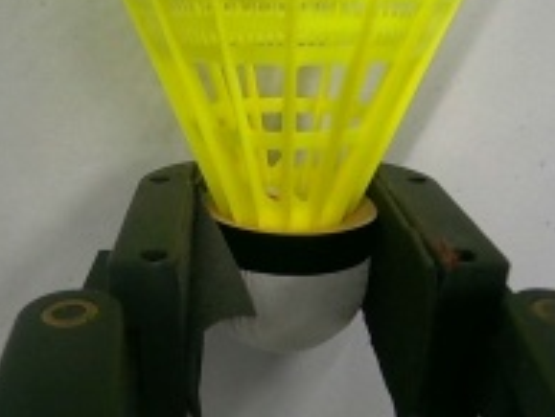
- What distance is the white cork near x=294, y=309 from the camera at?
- Close to 8.2 centimeters.
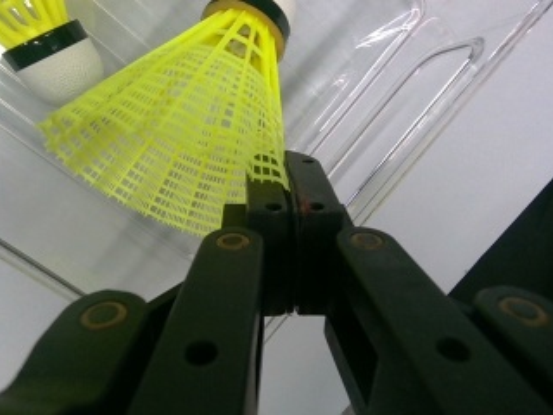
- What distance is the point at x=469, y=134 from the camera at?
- Close to 18.4 centimeters.
